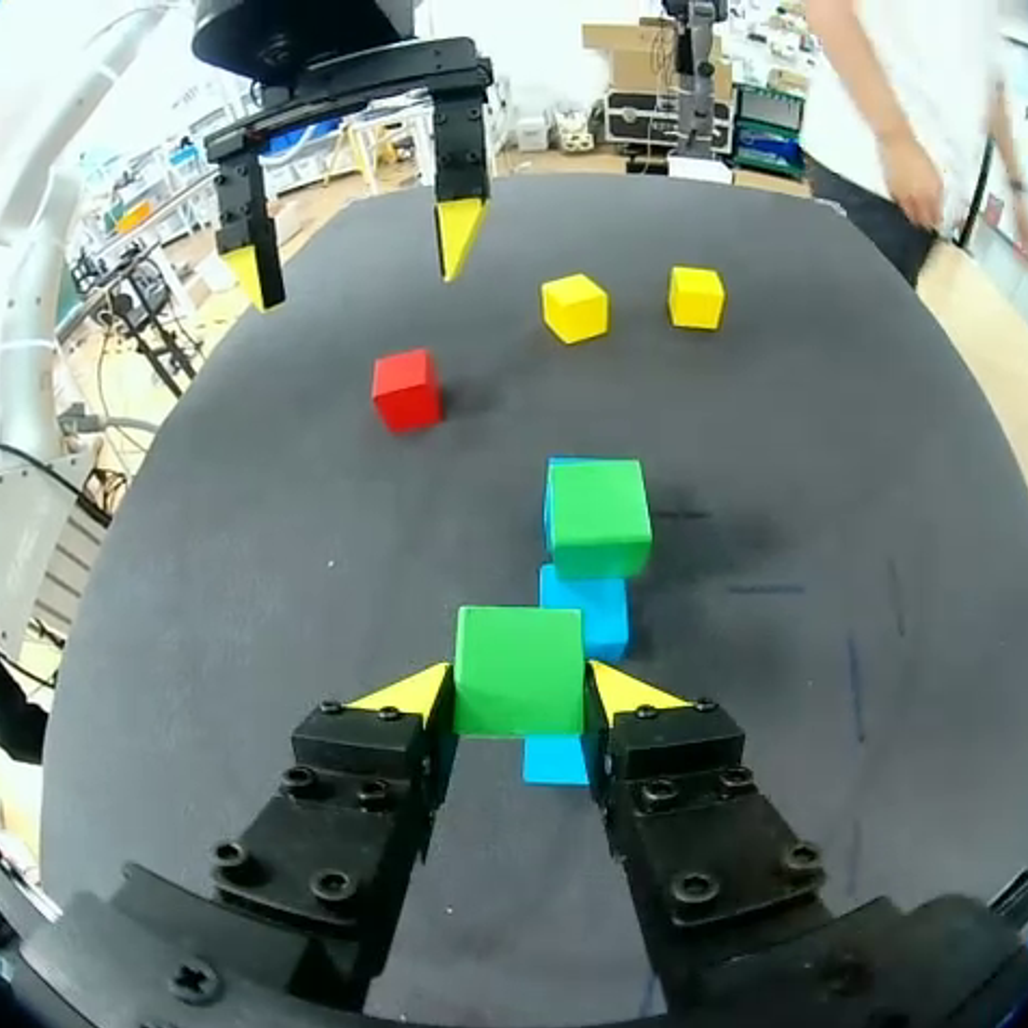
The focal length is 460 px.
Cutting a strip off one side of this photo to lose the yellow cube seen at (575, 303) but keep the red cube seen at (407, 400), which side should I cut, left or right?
right
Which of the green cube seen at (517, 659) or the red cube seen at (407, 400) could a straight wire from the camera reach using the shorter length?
the green cube
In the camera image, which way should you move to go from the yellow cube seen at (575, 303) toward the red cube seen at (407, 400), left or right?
left
